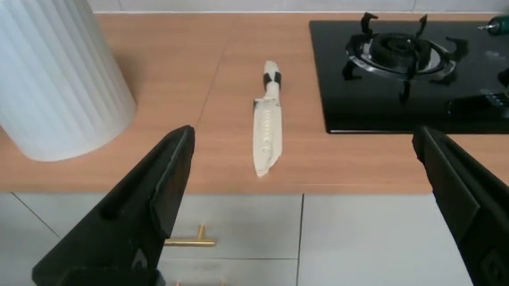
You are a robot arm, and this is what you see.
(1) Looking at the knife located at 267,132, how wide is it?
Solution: 1.6 in.
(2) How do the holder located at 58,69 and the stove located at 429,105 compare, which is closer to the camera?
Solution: The holder.
